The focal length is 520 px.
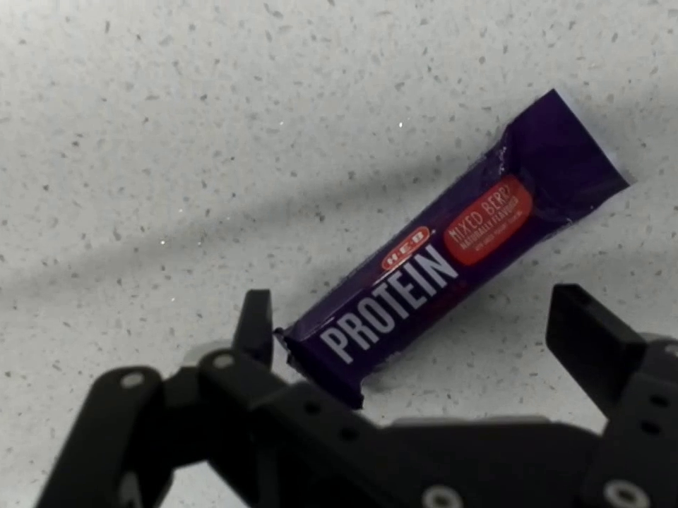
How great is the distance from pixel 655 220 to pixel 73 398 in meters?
0.258

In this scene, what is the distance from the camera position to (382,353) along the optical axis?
8.13 inches

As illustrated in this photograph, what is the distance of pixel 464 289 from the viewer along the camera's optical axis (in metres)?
0.199

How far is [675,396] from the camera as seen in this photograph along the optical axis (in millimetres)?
93

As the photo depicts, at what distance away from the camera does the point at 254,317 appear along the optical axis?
138mm

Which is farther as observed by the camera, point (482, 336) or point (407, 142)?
point (482, 336)

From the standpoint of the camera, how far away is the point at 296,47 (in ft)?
0.596

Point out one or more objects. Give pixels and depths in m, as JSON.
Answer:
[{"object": "protein bar", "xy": [435, 268], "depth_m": 0.195}]

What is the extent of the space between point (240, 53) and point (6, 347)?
0.158 meters

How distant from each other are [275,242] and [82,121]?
3.33 inches

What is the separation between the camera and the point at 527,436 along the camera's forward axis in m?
0.093

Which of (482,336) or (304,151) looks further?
(482,336)

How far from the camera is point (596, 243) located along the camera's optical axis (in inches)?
8.52

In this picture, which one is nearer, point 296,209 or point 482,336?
point 296,209

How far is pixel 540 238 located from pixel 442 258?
3.8cm

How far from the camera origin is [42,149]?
0.187 metres

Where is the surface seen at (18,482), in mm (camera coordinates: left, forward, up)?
(152, 238, -109)

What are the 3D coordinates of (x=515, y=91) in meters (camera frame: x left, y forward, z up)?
(-0.065, 0.193, 0.060)
